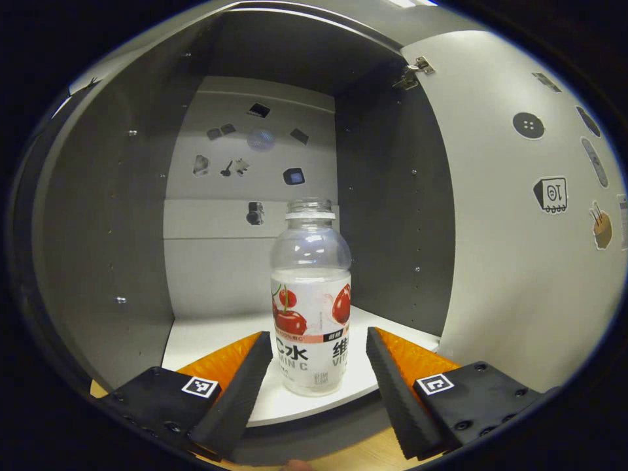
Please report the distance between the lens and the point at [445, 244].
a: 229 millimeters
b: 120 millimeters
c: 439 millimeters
a: 229 millimeters
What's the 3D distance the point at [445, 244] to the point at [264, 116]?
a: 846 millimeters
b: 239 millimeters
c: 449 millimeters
c: 449 millimeters
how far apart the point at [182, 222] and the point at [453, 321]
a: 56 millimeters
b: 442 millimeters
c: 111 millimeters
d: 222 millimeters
b: 442 millimeters
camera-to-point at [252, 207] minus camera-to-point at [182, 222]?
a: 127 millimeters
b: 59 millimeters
b: 59 millimeters
